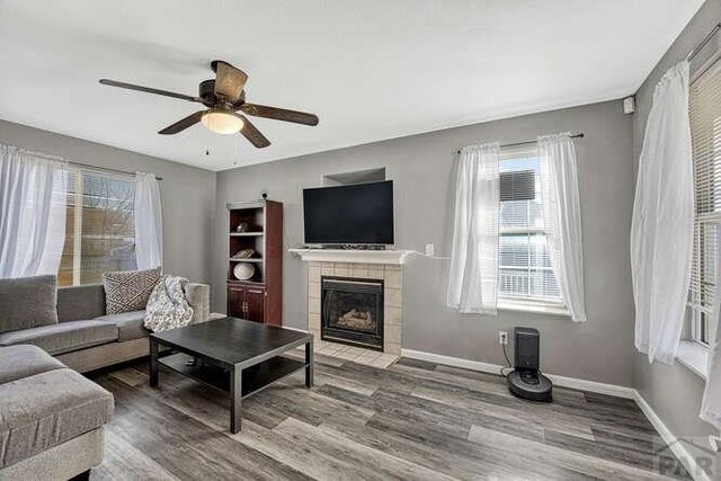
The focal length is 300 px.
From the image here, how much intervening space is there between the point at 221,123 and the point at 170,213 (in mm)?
3095

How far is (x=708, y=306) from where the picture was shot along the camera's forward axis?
169 cm

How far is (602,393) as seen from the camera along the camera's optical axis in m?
2.45

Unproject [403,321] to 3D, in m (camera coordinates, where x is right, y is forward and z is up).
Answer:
(0.47, 3.29, -0.88)

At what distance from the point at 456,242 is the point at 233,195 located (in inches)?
139

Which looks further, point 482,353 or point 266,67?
point 482,353

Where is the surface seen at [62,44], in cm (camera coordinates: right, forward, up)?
(-179, 183, 118)

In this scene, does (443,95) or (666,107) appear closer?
(666,107)

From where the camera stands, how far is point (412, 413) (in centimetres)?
217

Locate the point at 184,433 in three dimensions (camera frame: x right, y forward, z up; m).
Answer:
(-1.10, 1.90, -1.21)

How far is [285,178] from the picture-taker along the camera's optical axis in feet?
13.8

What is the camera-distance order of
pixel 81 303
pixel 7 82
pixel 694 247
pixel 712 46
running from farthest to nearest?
pixel 81 303 → pixel 7 82 → pixel 694 247 → pixel 712 46

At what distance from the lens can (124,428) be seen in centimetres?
195

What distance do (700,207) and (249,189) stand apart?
4.62 meters

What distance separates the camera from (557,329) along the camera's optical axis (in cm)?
261

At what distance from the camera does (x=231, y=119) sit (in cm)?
193

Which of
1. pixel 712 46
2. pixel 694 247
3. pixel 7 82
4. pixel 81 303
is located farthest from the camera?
pixel 81 303

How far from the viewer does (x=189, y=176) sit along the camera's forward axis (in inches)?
182

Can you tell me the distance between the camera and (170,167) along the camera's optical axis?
4.38m

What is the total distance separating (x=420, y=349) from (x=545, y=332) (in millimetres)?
1173

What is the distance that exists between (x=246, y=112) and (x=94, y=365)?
257 cm

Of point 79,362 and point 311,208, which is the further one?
point 311,208

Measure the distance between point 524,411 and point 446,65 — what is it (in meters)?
2.50
